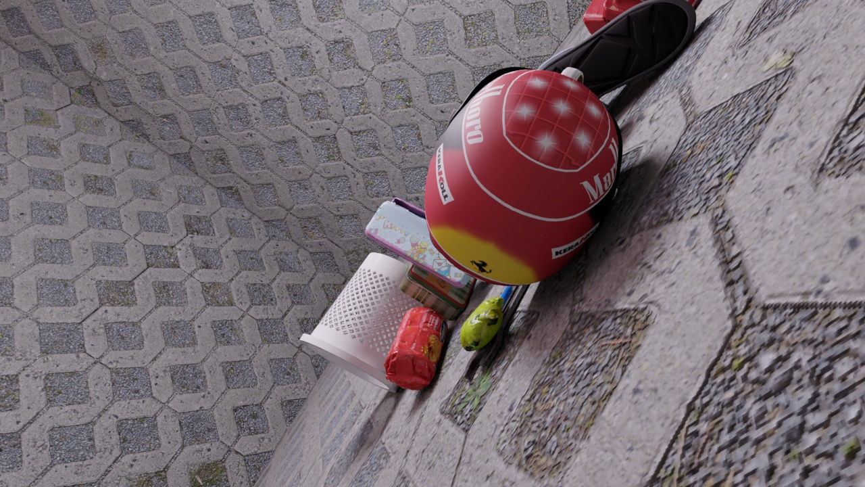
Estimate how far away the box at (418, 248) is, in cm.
103.8
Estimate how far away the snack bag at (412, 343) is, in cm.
97.1
